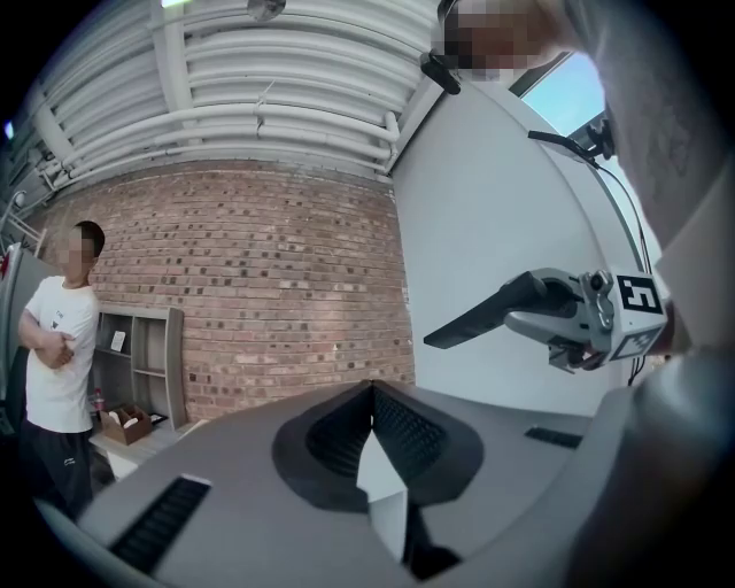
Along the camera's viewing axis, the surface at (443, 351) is 35 in out.
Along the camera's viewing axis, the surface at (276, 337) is 34 in out.
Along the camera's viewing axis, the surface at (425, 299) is 42 in out.
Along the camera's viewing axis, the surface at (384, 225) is 51 in out.
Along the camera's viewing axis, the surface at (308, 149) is 41 in out.
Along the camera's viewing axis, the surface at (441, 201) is 37 in out.
